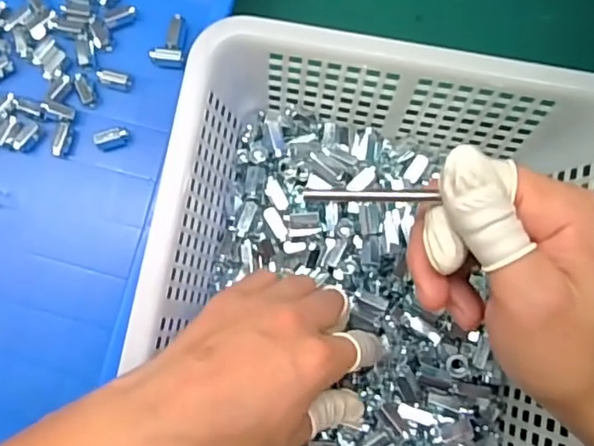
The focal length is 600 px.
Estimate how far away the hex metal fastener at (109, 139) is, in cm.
39.5
